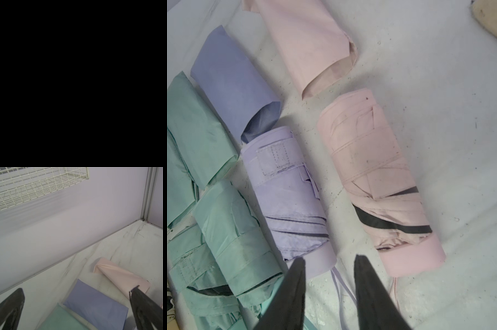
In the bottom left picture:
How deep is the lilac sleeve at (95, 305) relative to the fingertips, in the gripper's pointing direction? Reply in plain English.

The approach-axis offset between the TCP and the lilac sleeve at (95, 305) is 4.7 inches.

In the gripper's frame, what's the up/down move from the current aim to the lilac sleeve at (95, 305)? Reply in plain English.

The up/down move of the end effector in its own frame that lines it up with the lilac sleeve at (95, 305) is 8.6 inches down.

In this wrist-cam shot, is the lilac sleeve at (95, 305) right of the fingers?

yep

